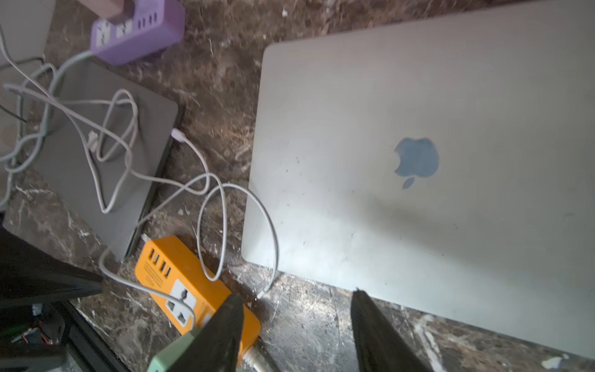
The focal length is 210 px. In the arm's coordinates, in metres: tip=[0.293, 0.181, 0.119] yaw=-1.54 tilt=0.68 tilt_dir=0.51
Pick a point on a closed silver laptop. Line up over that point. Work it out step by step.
Closed silver laptop: pixel (417, 155)
Spot straight below the gripper: (334, 261)
Gap right in the image ≈ 0.067 m
Gap up in the image ≈ 0.081 m
Image right, in the arm's axes = (cos(yaw), sin(yaw)) = (cos(-1.54), sin(-1.54)) = (0.031, -1.000)
Image up, in the arm's axes = (-sin(yaw), cos(yaw)) = (1.000, 0.031)
Move = gap right * image right + gap up * image up = 0.067 * (0.031, -1.000) + 0.081 * (1.000, 0.031) = (0.083, -0.064) m
New position = tip + move = (0.293, 0.181) + (0.083, -0.064) = (0.376, 0.117) m
Length of the move = sqrt(0.083^2 + (-0.064)^2) = 0.105 m
Lined up to begin with (within 0.02 m)? 0.105 >= 0.02, so no
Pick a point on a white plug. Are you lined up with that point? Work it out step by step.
White plug: pixel (178, 134)
Spot straight below the gripper: (334, 261)
Gap right in the image ≈ -0.194 m
Gap up in the image ≈ 0.129 m
Image right, in the arm's axes = (cos(yaw), sin(yaw)) = (cos(-1.54), sin(-1.54)) = (0.031, -1.000)
Image up, in the arm's axes = (-sin(yaw), cos(yaw)) = (1.000, 0.031)
Move = gap right * image right + gap up * image up = -0.194 * (0.031, -1.000) + 0.129 * (1.000, 0.031) = (0.123, 0.198) m
New position = tip + move = (0.293, 0.181) + (0.123, 0.198) = (0.416, 0.379) m
Length of the move = sqrt(0.123^2 + 0.198^2) = 0.233 m
Lined up (within 0.02 m)? 0.233 >= 0.02, so no
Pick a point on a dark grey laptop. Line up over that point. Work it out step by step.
Dark grey laptop: pixel (73, 172)
Spot straight below the gripper: (334, 261)
Gap right in the image ≈ -0.425 m
Gap up in the image ≈ 0.096 m
Image right, in the arm's axes = (cos(yaw), sin(yaw)) = (cos(-1.54), sin(-1.54)) = (0.031, -1.000)
Image up, in the arm's axes = (-sin(yaw), cos(yaw)) = (1.000, 0.031)
Move = gap right * image right + gap up * image up = -0.425 * (0.031, -1.000) + 0.096 * (1.000, 0.031) = (0.083, 0.428) m
New position = tip + move = (0.293, 0.181) + (0.083, 0.428) = (0.376, 0.609) m
Length of the move = sqrt(0.083^2 + 0.428^2) = 0.436 m
Lined up to begin with (within 0.02 m)? 0.436 >= 0.02, so no
